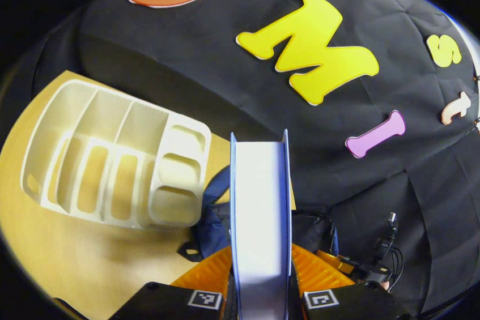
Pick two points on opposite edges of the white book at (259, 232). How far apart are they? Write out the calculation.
True span ≈ 3.8 cm
Edges: (231, 232), (291, 232)
Span in pixels = 291 − 231 = 60 px
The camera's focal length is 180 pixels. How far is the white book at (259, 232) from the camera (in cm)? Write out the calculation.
Depth = focal length × true span / span in pixels = 180 × 3.8 / 60 = 11.4 cm
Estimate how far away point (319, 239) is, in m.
0.389
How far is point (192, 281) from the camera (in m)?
0.078
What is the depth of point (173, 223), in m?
0.261
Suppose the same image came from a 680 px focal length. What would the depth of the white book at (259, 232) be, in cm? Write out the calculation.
Depth = focal length × true span / span in pixels = 680 × 3.8 / 60 = 43.1 cm
